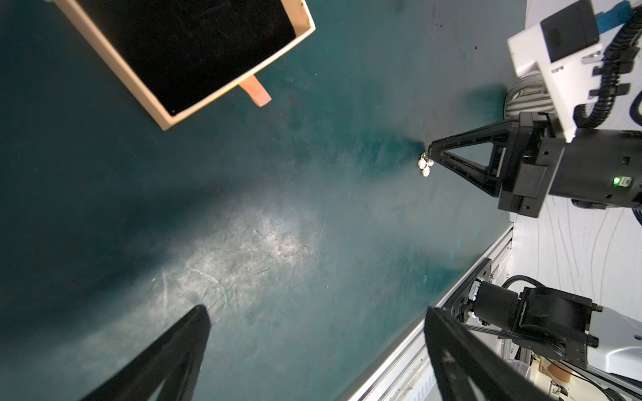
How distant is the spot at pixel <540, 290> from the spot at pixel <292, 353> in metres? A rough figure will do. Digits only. 0.41
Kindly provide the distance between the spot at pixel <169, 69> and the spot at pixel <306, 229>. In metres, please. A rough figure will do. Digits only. 0.12
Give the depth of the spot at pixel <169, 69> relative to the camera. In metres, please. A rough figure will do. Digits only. 0.10
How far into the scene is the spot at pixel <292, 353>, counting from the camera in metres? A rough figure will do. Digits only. 0.17
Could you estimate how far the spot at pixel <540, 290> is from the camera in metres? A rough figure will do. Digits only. 0.35
